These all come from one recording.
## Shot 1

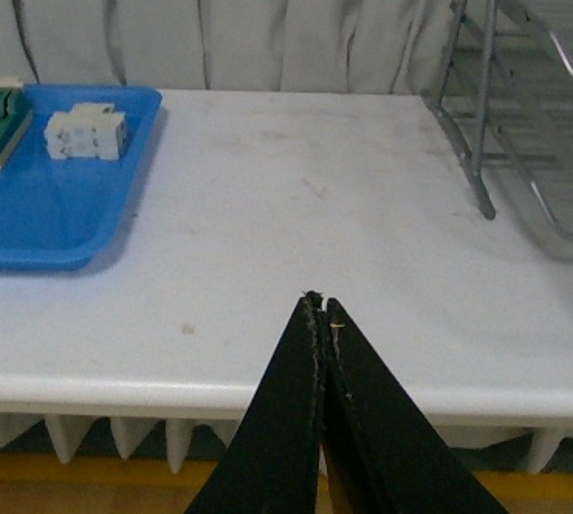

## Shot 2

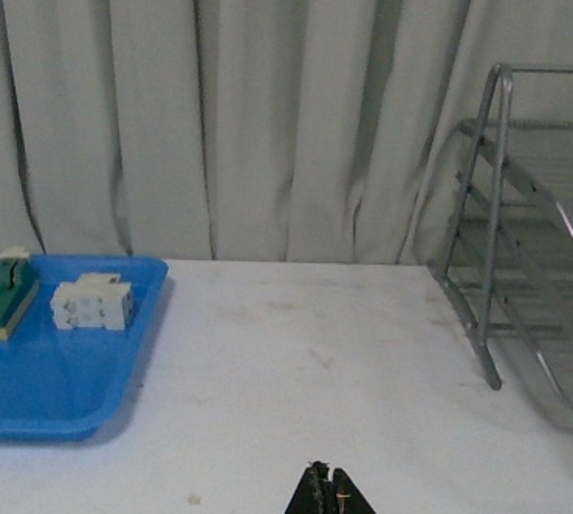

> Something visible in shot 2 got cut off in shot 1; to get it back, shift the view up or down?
up
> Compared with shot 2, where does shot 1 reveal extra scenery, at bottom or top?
bottom
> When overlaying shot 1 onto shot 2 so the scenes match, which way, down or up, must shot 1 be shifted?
down
